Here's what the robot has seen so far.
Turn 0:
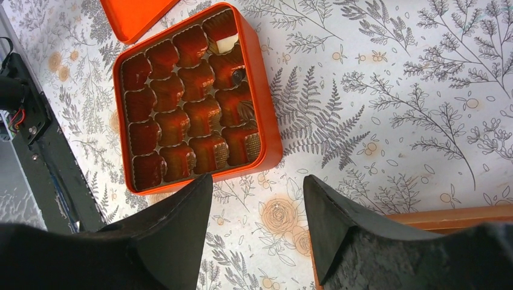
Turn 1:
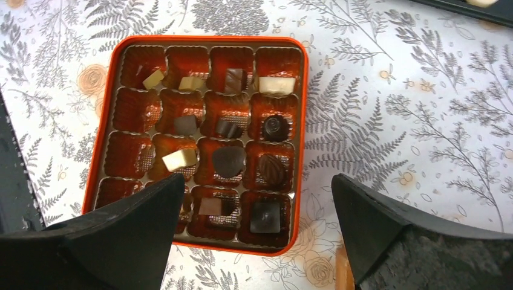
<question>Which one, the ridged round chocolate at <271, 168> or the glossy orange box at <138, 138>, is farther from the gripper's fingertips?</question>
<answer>The glossy orange box</answer>
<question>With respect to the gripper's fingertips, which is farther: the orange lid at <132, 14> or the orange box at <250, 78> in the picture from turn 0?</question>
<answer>The orange lid</answer>
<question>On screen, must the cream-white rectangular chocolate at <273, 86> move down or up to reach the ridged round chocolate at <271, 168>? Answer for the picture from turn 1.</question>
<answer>Down</answer>
